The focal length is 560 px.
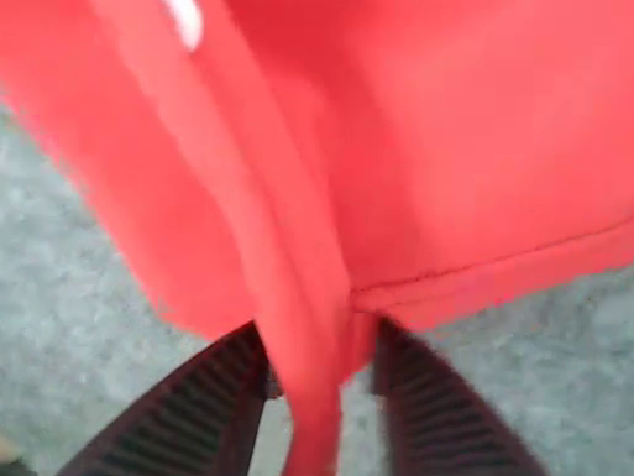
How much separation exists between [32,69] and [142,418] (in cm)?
9.0

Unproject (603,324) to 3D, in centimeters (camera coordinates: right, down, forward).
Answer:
(8.1, 2.5, 15.7)

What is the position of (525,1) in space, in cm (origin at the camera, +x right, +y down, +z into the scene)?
(4.3, -4.9, 11.4)

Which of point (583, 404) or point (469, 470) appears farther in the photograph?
point (583, 404)

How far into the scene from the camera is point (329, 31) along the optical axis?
4.74 inches

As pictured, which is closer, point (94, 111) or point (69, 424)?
point (94, 111)

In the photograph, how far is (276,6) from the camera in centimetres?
11.8

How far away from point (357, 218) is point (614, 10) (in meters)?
0.073

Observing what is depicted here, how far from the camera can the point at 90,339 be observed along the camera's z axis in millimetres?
169

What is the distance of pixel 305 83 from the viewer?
12.7cm

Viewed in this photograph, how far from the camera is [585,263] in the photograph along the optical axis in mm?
141

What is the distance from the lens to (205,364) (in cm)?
10.9

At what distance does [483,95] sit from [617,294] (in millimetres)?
72

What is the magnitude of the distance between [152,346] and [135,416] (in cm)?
7.9

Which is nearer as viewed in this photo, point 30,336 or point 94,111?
point 94,111

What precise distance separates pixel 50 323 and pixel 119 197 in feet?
0.173

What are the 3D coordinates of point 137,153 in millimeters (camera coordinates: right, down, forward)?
(-44, -21, 138)

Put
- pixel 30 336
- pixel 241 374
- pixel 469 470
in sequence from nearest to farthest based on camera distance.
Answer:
1. pixel 469 470
2. pixel 241 374
3. pixel 30 336

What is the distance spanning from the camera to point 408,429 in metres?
0.092

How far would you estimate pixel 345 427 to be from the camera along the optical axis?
0.181 m

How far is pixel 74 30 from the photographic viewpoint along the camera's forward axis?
0.130 meters

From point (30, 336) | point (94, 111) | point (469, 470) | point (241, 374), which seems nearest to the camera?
point (469, 470)
